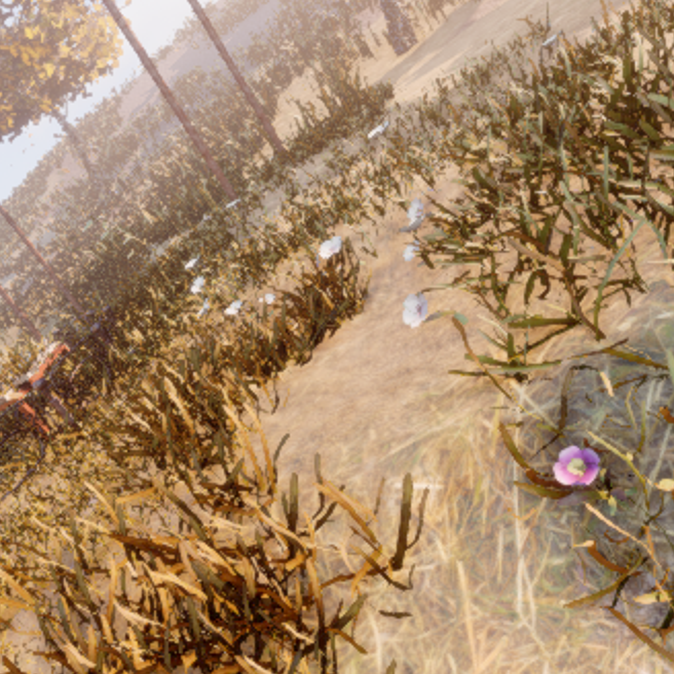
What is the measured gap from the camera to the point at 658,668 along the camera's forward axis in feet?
6.04

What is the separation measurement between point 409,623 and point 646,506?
93cm

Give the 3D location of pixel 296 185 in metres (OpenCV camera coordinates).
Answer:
(-0.71, -2.37, 11.12)

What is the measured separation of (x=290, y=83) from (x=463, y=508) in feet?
107

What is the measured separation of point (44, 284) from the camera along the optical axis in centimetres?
3257

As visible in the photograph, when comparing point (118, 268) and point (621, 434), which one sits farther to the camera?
point (118, 268)

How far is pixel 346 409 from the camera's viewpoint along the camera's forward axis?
151 inches

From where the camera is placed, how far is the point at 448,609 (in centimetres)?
236

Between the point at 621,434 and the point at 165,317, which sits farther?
the point at 165,317

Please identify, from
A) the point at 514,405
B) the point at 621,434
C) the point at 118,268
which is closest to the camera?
the point at 621,434

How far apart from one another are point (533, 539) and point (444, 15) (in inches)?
922

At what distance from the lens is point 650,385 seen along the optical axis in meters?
2.29

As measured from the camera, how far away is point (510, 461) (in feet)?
8.18

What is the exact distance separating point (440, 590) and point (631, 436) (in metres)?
0.86

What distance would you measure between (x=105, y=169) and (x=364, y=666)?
50.5 metres

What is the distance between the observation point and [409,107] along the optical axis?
35.7ft

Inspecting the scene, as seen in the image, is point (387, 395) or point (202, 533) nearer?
point (202, 533)

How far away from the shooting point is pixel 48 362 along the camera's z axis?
29.1ft

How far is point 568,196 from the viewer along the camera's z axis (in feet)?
10.1

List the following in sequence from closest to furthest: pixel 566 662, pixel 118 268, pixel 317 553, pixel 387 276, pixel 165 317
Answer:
pixel 566 662 < pixel 317 553 < pixel 387 276 < pixel 165 317 < pixel 118 268

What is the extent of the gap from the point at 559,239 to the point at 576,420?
4.80 feet

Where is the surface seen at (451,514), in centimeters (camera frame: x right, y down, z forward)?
(44, 71, 257)

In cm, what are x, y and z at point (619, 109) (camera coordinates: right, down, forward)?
(153, -121, 400)
